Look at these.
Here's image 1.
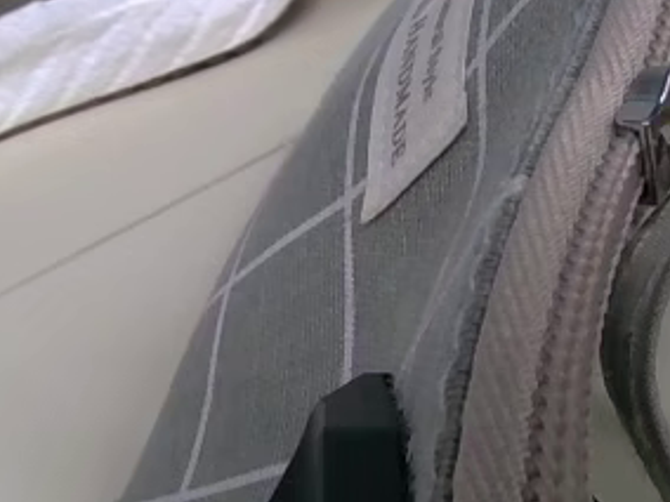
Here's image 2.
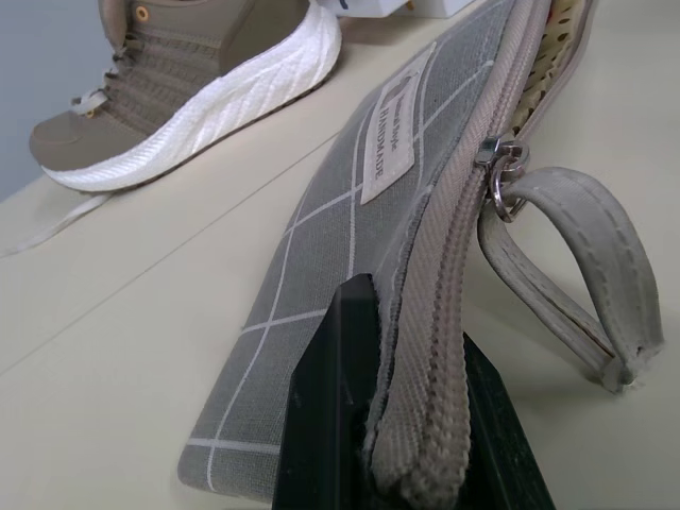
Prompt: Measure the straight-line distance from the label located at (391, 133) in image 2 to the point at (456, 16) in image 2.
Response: approx. 23.8 centimetres

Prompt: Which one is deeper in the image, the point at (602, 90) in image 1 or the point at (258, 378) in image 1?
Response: the point at (258, 378) in image 1

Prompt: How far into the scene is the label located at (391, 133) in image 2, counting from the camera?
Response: approx. 12.6 centimetres

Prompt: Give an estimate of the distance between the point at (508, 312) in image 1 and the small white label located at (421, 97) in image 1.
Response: approx. 7.0 centimetres

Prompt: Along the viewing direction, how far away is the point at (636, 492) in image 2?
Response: approx. 7.8 centimetres

